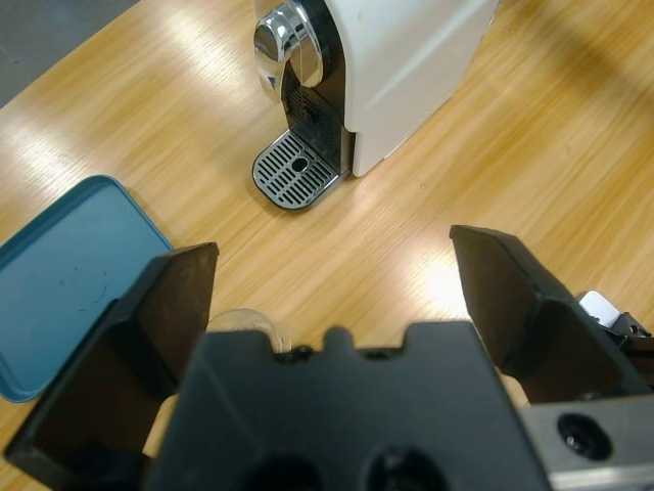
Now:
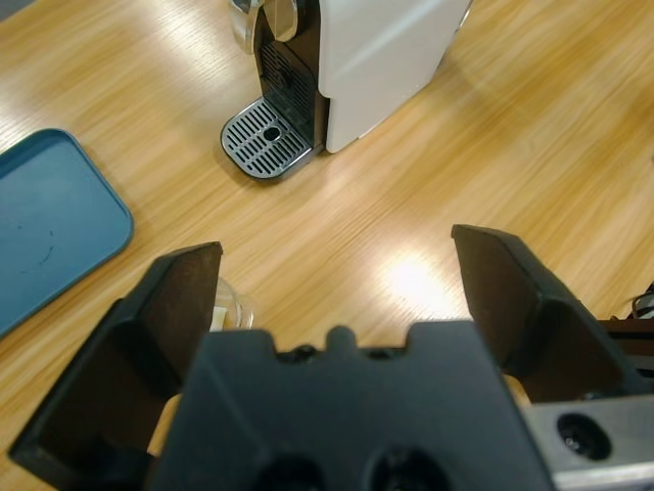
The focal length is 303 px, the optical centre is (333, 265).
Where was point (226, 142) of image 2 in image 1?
[257, 177]
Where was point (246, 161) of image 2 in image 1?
[277, 193]
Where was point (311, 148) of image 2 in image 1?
[338, 175]
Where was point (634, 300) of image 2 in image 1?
out of view
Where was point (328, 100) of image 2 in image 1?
[354, 134]
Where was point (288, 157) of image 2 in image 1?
[317, 185]
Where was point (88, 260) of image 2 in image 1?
hidden
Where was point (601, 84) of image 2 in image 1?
[638, 77]
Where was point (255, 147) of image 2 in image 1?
[285, 179]
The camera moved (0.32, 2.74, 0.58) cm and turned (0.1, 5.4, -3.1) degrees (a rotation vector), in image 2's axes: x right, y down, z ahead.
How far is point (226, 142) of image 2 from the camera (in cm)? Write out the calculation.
In image 1: (257, 177)
Lens distortion: small
Corrected for the turn = (257, 177) rotated by (-0.1, -5.4, 3.1) degrees = (231, 170)
Shift in y = 170 - 142 = 28 px
Pixels from centre = 170 - 265 = -95 px
Depth = (focal length * move down - pixels from centre * move ahead) / shift = (303 * 2.74 - (-95) * 0.58) / 28 = (830.22 - (-55.1)) / 28 = 885.32 / 28 = 31.6 cm
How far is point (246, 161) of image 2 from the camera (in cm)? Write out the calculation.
In image 1: (277, 193)
Lens distortion: small
Corrected for the turn = (277, 193) rotated by (-0.1, -5.4, 3.1) degrees = (251, 188)
Shift in y = 188 - 161 = 27 px
Pixels from centre = 188 - 265 = -77 px
Depth = (focal length * move down - pixels from centre * move ahead) / shift = (303 * 2.74 - (-77) * 0.58) / 27 = (830.22 - (-44.66)) / 27 = 874.88 / 27 = 32.4 cm
